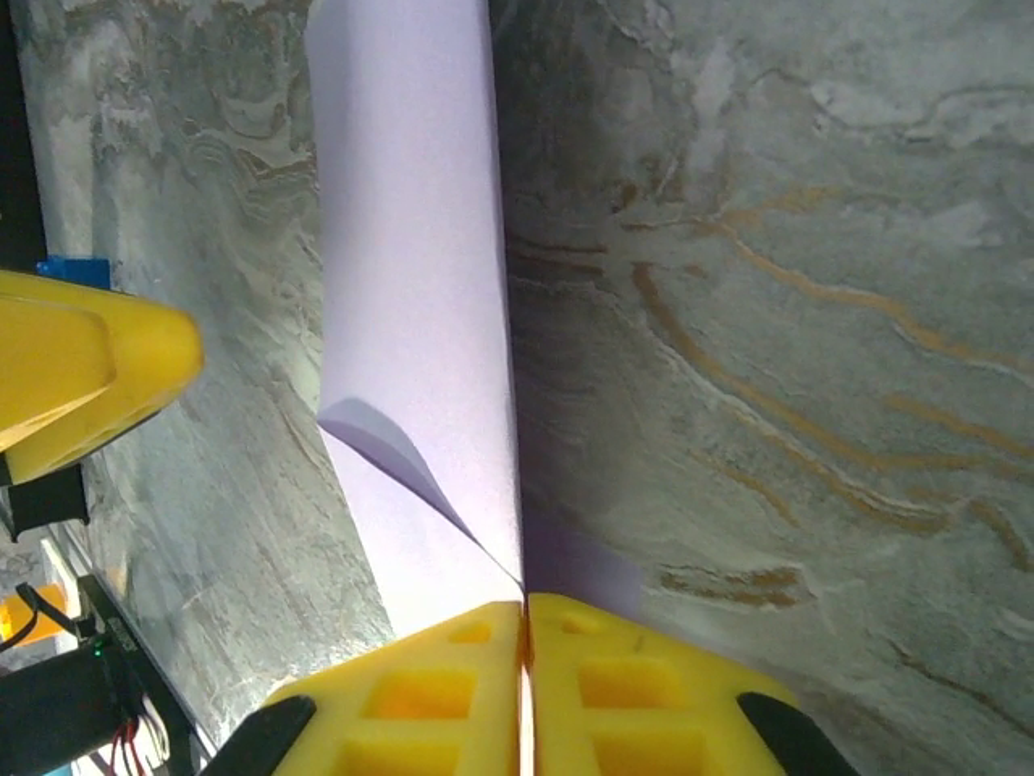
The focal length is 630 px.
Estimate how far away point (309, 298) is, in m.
0.17
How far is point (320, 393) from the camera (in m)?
0.17
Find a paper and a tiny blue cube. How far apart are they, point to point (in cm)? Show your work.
Paper: pixel (412, 243), depth ≈ 13.3 cm
Tiny blue cube: pixel (73, 267), depth ≈ 30.6 cm
Gap across the image ≈ 19.8 cm
Depth gap = 30.6 - 13.3 = 17.3 cm
Total distance = √(gap across the image² + depth gap²) = √(19.8² + 17.3²) = 26.3 cm
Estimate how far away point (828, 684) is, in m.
0.09
